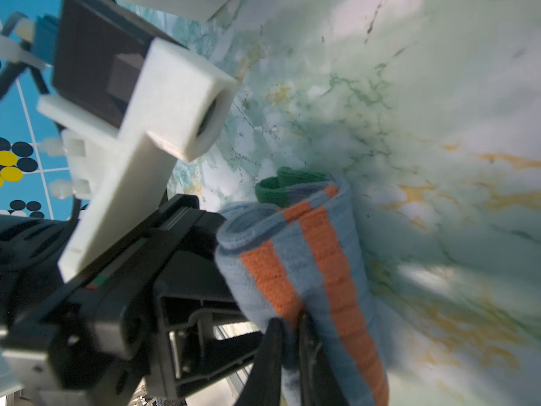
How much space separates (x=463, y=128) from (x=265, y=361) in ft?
0.292

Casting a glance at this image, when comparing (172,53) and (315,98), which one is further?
(315,98)

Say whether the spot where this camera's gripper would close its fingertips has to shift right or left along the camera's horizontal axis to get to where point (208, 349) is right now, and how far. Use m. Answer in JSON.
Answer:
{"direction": "left", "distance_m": 0.037}

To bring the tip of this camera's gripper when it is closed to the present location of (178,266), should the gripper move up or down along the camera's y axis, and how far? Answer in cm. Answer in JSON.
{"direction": "up", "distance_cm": 2.4}

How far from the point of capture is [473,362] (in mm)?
75

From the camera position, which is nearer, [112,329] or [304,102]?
[112,329]

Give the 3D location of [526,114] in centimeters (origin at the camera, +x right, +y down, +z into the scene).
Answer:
(6.7, -2.2, 5.3)

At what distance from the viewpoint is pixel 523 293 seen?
2.39 inches

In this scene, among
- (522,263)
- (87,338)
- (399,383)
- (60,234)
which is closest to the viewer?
(522,263)

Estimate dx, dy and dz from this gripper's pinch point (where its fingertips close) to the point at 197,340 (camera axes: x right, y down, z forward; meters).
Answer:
(-0.042, 0.014, 0.019)

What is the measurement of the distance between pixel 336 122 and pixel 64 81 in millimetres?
98

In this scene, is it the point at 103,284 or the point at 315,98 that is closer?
the point at 103,284

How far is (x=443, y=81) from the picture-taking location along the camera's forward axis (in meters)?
0.066

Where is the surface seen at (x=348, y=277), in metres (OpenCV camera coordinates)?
(0.031, 0.027, 0.086)

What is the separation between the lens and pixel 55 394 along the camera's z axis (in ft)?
0.253

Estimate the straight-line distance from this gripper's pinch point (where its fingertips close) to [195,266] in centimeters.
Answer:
4.5

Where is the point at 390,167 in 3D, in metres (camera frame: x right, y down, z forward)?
(0.048, -0.013, 0.086)

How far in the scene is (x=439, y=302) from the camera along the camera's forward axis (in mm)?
80

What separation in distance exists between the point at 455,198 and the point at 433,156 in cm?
1.5

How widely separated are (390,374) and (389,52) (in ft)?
0.429

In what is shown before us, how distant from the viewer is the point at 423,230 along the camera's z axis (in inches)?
3.15

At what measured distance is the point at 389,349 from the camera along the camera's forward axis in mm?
102

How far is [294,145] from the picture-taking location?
0.128 m

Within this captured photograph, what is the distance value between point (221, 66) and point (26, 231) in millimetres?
152

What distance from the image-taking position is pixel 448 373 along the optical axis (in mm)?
83

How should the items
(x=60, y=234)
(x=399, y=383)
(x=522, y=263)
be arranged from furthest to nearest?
1. (x=60, y=234)
2. (x=399, y=383)
3. (x=522, y=263)

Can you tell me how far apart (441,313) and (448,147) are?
0.057 metres
